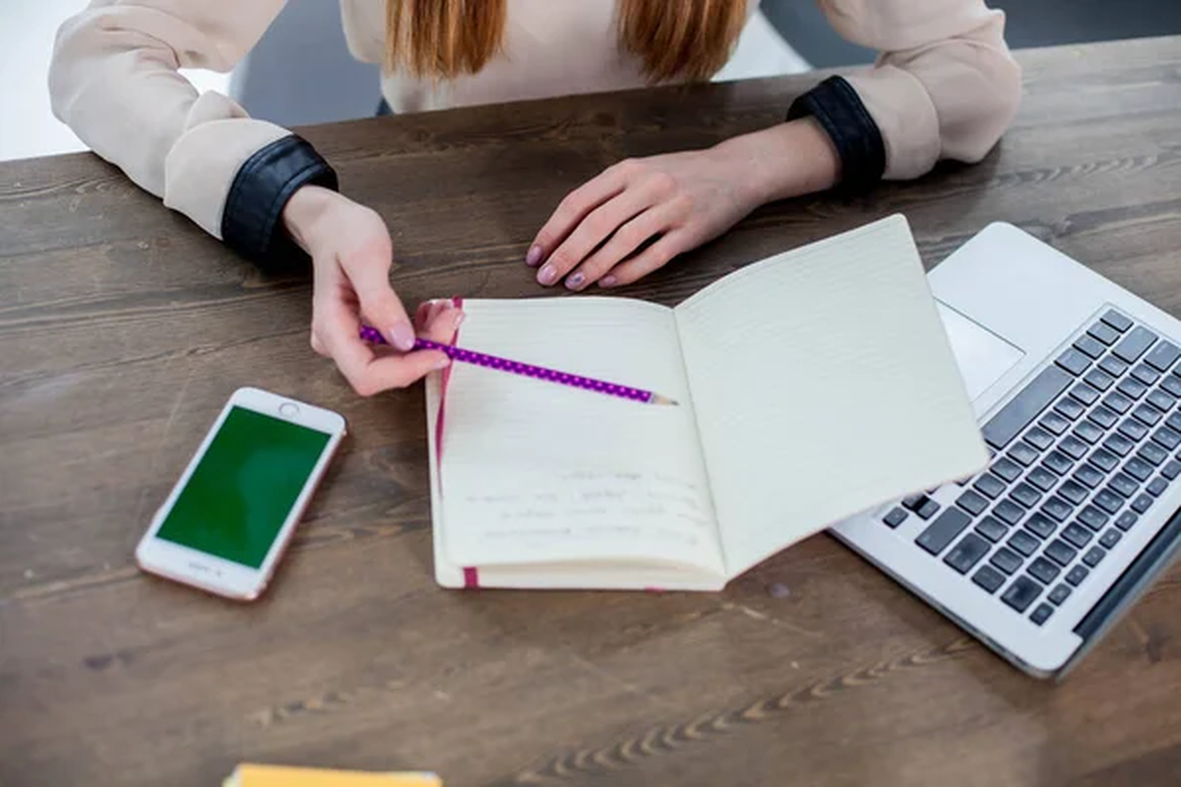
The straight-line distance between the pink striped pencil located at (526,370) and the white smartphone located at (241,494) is 17.9 centimetres.
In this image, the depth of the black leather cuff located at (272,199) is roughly 100.7 centimetres.
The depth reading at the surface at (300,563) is 89.7 centimetres.
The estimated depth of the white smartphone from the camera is 90.9 centimetres.
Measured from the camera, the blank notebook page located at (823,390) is 93.5 centimetres away.
